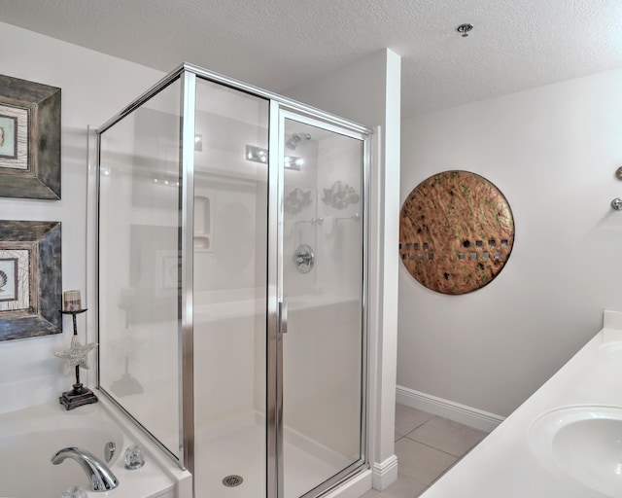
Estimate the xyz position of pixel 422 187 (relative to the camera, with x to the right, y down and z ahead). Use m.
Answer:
(0.92, -0.51, 3.35)

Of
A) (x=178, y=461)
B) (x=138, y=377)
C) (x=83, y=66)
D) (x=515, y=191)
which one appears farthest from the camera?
(x=515, y=191)

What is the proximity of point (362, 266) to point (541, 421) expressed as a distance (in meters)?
1.35

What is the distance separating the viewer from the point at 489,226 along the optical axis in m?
2.97

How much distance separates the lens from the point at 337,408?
2.29m

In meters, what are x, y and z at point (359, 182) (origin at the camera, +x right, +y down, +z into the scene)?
(0.27, -0.38, 2.30)

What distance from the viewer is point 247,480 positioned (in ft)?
6.40

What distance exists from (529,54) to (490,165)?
0.86 m

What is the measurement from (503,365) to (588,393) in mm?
1761

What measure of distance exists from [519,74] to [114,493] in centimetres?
299

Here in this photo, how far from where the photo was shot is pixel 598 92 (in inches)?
99.0

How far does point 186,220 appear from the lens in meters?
1.51

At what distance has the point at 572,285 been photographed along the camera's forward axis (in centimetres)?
261

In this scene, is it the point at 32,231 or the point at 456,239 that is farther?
the point at 456,239

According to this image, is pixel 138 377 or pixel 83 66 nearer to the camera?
pixel 138 377

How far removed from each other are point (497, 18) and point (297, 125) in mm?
1058

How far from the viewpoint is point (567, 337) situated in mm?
2635

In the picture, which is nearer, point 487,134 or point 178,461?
point 178,461

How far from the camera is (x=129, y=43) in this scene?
2.18 m

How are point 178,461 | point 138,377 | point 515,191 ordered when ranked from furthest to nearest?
point 515,191, point 138,377, point 178,461

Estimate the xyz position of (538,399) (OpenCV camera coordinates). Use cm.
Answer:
(68, 45, 121)

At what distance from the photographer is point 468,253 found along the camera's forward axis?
307 cm

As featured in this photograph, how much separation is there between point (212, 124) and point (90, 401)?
1.53 m
